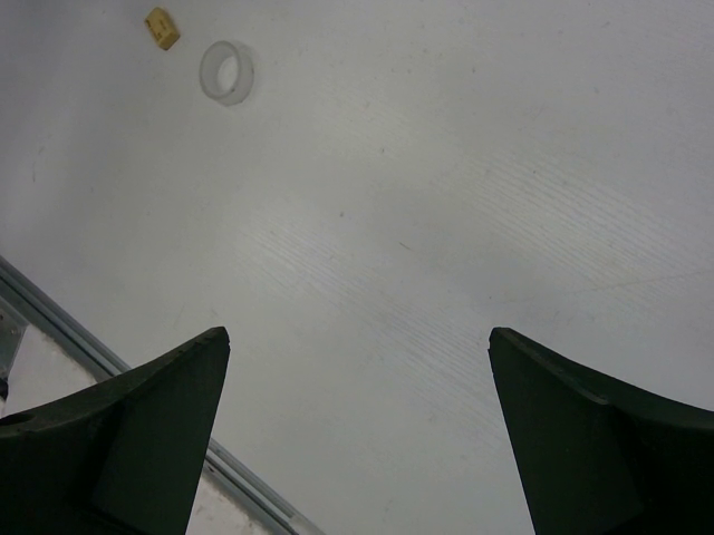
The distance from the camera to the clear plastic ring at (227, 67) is 41.6 cm.
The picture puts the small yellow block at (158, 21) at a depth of 42.6 cm.
